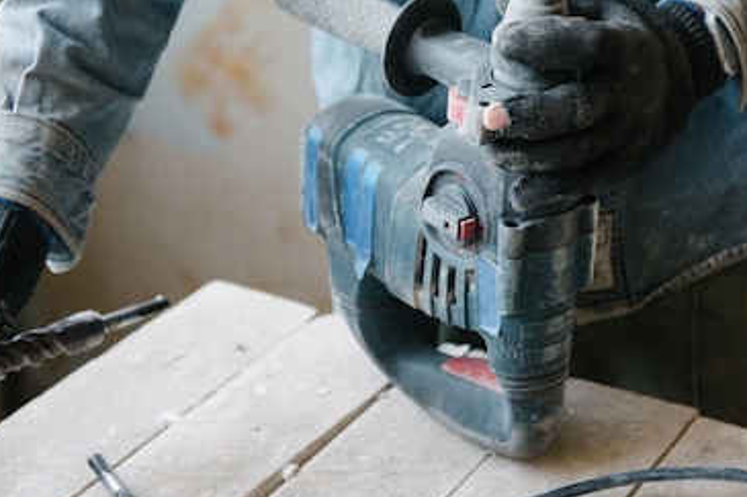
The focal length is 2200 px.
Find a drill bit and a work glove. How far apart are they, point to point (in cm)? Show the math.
Drill bit: at (41, 344), depth ≈ 141.3 cm
Work glove: at (598, 93), depth ≈ 138.4 cm
Difference in the image plane ≈ 39.2 cm
Depth difference = 141.3 − 138.4 = 2.9 cm
Distance = √(difference in the image plane² + depth difference²) = √(39.2² + 2.9²) = 39.3 cm
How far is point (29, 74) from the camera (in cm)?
143.7
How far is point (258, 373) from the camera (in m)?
1.620
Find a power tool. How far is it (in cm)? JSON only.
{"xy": [443, 219], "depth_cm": 141.7}
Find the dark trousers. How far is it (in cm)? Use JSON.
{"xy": [725, 338], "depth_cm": 170.2}
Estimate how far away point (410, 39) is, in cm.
145.5
